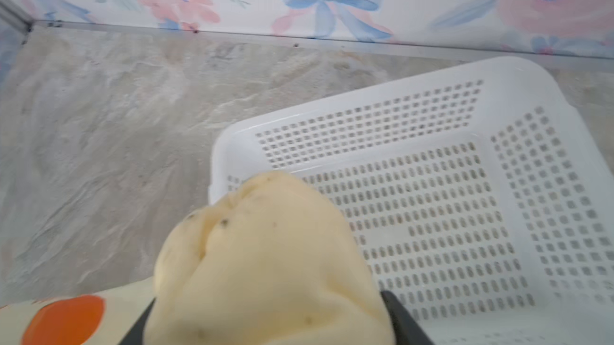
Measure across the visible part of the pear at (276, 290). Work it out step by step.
Physical size ≈ 5.3 cm
Opposite edges: (154, 290), (379, 290)
Size in the image = 379 − 154 = 225 px
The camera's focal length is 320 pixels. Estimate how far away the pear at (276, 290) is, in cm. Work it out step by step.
Distance from the camera = focal length × physical size ÷ size in the image = 320 × 5.3 ÷ 225 = 7.5 cm
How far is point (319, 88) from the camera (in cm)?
48.3
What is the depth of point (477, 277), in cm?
34.7
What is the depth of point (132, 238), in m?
0.458
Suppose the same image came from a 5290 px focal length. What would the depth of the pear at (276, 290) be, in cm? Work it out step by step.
Distance from the camera = focal length × physical size ÷ size in the image = 5290 × 5.3 ÷ 225 = 124.6 cm
